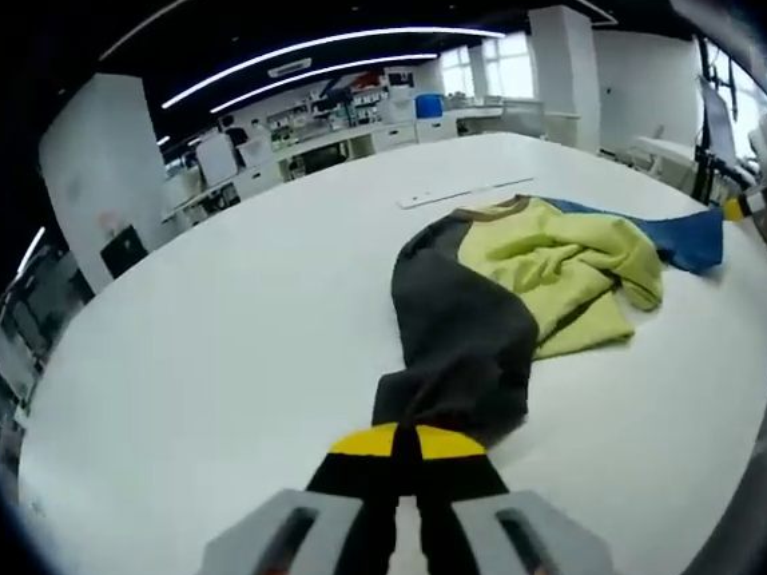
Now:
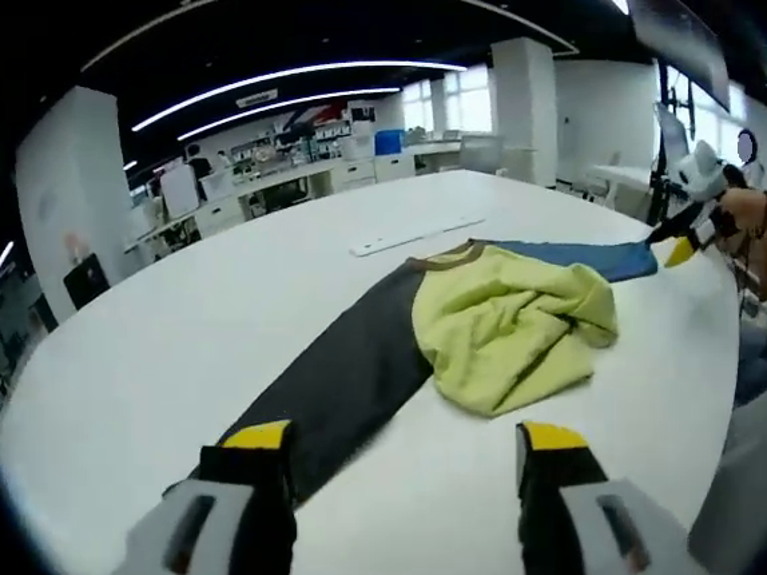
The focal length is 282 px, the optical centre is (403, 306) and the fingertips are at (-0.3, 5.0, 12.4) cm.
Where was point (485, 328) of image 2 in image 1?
[528, 274]
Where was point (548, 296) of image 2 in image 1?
[592, 251]
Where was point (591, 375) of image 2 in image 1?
[631, 335]
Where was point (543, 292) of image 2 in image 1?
[587, 246]
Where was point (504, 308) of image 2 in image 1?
[548, 258]
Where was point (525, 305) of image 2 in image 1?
[569, 257]
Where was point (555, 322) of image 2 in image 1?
[597, 277]
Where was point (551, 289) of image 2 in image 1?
[595, 244]
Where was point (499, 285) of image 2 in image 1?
[543, 237]
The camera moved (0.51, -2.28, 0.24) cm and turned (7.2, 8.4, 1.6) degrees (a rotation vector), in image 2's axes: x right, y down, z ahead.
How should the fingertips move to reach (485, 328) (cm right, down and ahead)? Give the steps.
Match in image 1: (528, 274)
Lens distortion: too large to triangulate
Depth by eye ≈ 28.5 cm
Right of the camera ≈ 8.6 cm
Down from the camera ≈ 2.2 cm
Offset = (right, down, depth) - fingertips = (8.6, 2.2, 28.5) - (-0.3, 5.0, 12.4) = (8.9, -2.8, 16.1) cm
Between the fingers? no
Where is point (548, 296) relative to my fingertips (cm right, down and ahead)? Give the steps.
Match in image 1: (592, 251)
Lens distortion: too large to triangulate
Depth by eye ≈ 29.0 cm
Right of the camera ≈ 16.5 cm
Down from the camera ≈ -1.2 cm
Offset = (right, down, depth) - fingertips = (16.5, -1.2, 29.0) - (-0.3, 5.0, 12.4) = (16.8, -6.2, 16.6) cm
Between the fingers? no
